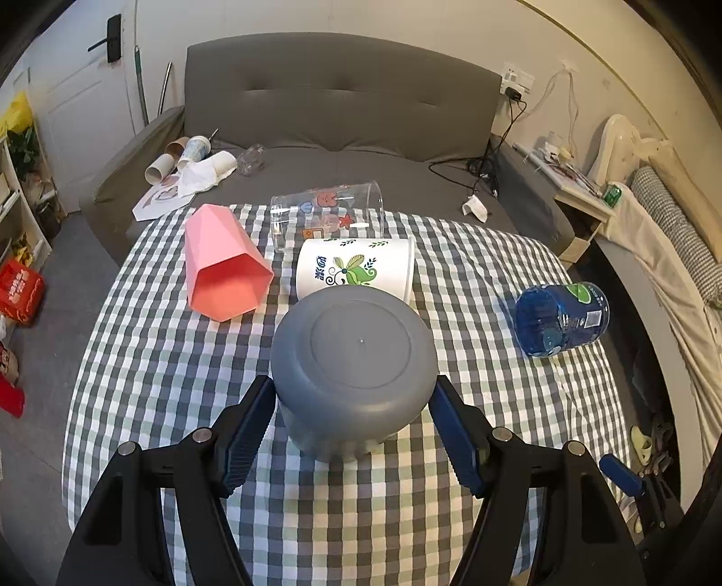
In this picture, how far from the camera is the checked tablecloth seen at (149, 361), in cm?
18.0 cm
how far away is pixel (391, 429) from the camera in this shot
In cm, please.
9.4 cm
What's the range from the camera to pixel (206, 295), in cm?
20.5 cm
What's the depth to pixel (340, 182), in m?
0.737 m
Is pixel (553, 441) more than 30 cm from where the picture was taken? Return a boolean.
false
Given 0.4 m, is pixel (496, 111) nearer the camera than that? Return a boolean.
false
